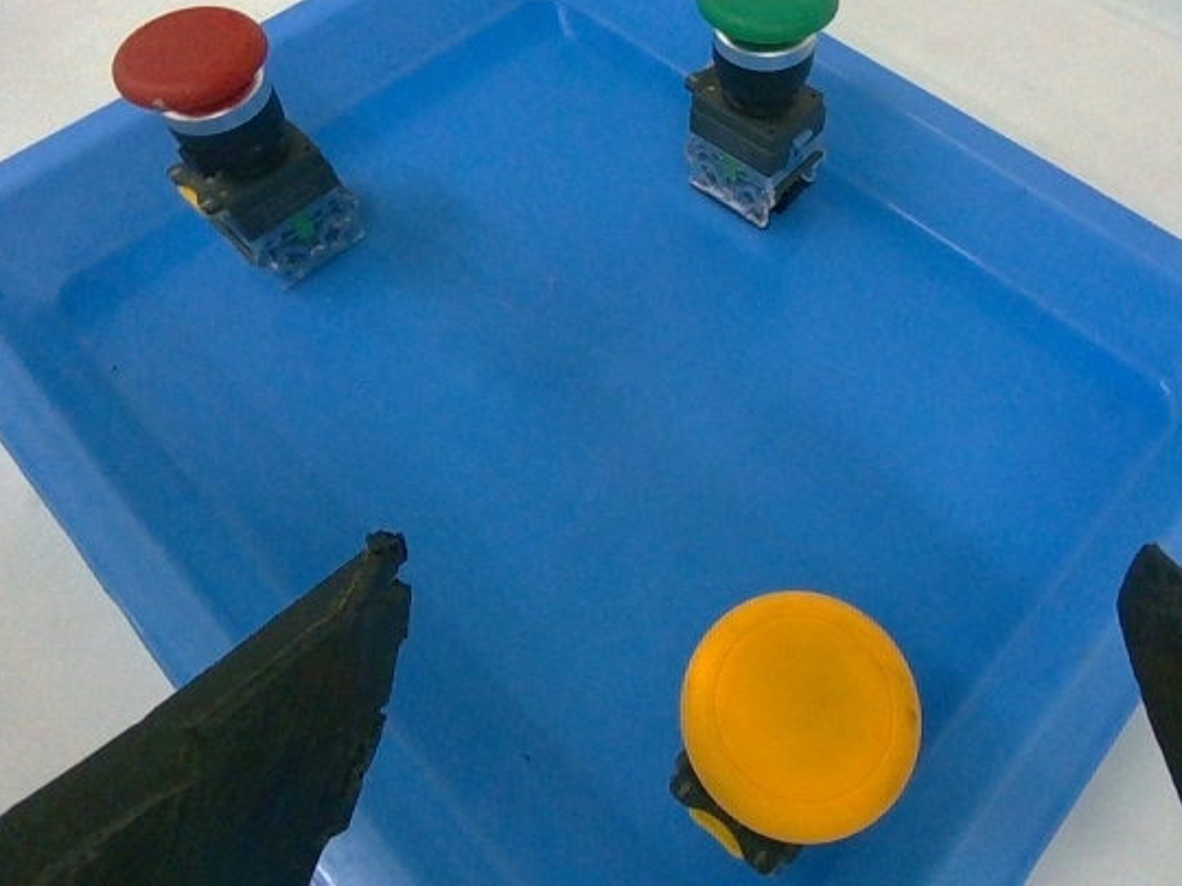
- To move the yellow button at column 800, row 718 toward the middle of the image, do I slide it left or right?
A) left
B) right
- A) left
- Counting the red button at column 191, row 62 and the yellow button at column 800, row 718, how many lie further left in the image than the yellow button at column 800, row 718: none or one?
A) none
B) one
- B) one
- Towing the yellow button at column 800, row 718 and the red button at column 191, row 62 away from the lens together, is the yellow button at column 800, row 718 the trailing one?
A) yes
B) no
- A) yes
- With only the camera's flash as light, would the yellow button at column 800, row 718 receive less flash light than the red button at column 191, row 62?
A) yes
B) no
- B) no
